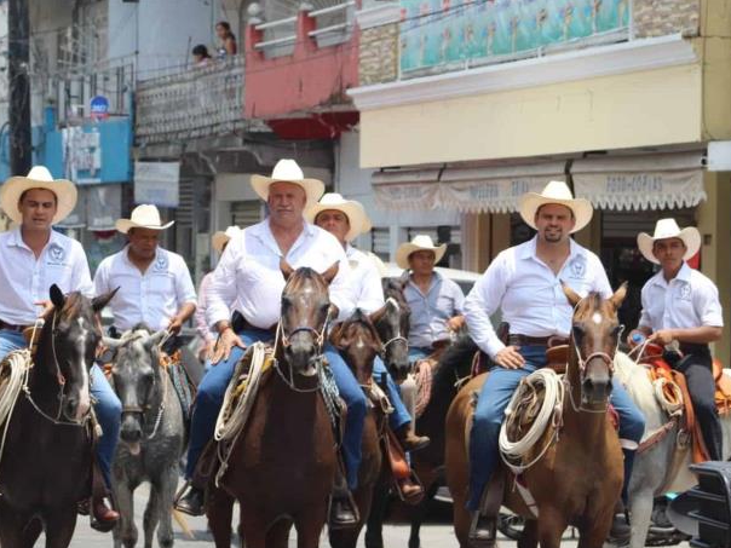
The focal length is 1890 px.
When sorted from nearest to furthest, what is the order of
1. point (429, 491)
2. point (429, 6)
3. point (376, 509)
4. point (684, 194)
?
point (376, 509) < point (429, 491) < point (684, 194) < point (429, 6)

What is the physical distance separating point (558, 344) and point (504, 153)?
1245 centimetres

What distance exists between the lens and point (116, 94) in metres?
37.9

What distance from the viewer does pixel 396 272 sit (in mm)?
17616

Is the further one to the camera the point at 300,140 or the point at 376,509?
the point at 300,140

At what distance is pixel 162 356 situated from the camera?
13.2 m

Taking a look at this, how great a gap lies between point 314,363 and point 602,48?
39.8ft

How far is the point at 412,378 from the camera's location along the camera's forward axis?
14.3 metres

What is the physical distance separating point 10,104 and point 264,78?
4.16 metres

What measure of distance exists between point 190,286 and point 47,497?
13.0 ft

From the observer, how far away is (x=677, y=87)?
20159mm

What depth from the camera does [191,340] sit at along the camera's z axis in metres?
19.2

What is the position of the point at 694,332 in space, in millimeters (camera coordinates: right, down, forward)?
(2299, 407, 13248)

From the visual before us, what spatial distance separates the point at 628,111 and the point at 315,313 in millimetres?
11776

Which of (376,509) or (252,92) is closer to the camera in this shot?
(376,509)

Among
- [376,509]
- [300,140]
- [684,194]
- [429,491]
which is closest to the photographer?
[376,509]

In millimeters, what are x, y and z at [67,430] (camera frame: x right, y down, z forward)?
(-1625, 850, 10261)

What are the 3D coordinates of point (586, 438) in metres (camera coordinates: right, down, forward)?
(1.24, 0.93, 10.63)

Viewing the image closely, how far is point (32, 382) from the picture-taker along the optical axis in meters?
10.2

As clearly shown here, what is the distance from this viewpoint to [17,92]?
100 feet

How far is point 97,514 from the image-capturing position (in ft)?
34.6

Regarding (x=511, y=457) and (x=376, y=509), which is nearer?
(x=511, y=457)

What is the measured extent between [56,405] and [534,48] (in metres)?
13.9
